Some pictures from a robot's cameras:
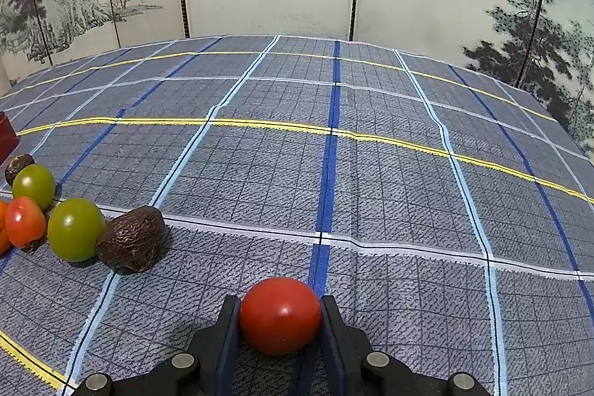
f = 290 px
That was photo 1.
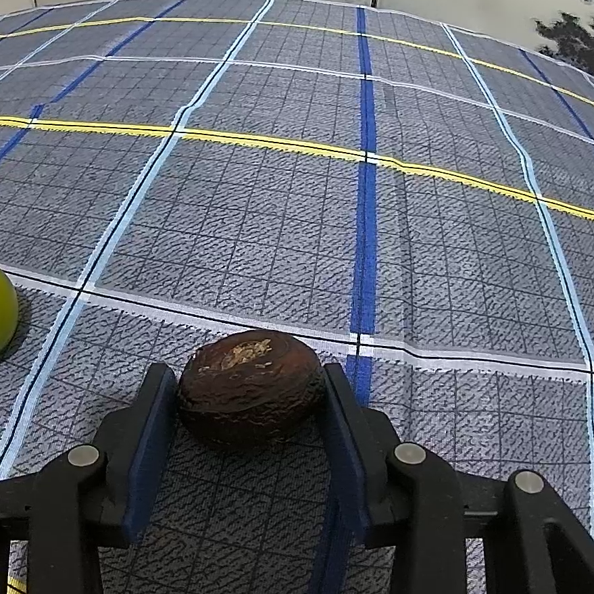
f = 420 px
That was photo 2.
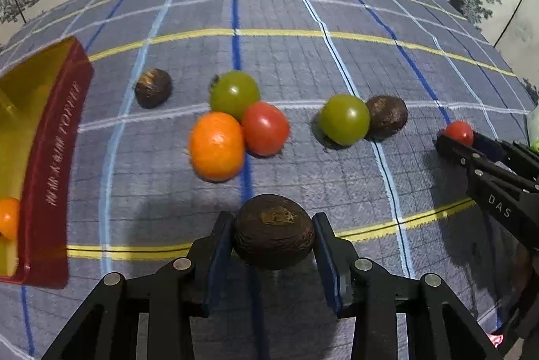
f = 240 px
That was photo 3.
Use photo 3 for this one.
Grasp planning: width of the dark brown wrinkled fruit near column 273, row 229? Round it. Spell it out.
four centimetres
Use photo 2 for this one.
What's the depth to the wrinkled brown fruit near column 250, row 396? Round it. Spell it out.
ten centimetres
